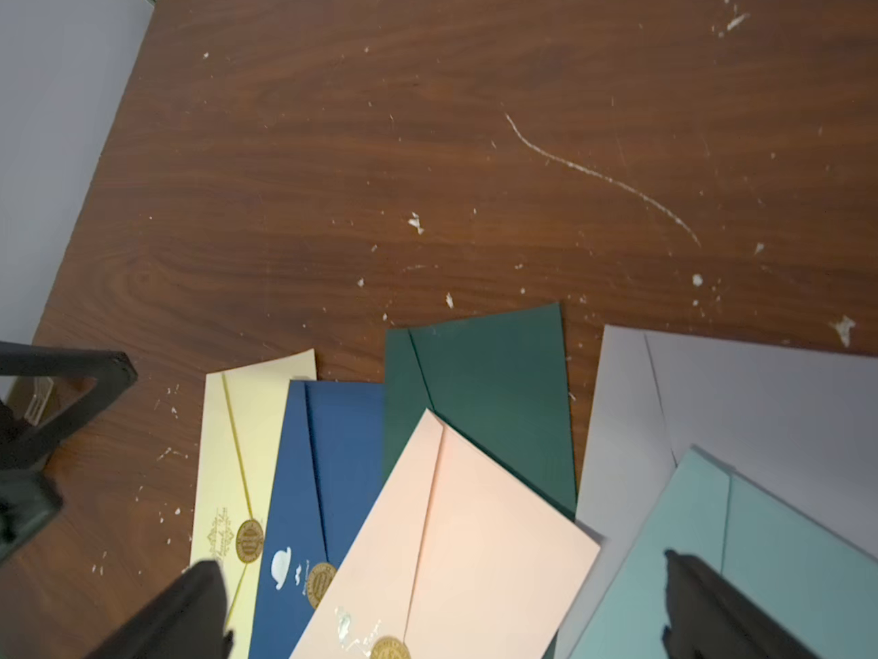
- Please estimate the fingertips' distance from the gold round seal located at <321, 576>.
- 21 cm
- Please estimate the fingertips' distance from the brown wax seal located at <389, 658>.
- 19 cm
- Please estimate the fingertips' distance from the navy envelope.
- 22 cm
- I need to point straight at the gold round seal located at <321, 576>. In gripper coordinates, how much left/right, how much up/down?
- left: 7 cm, down: 16 cm
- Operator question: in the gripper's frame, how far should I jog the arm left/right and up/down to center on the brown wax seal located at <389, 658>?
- left: 2 cm, down: 17 cm
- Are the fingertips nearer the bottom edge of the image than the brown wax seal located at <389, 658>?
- no
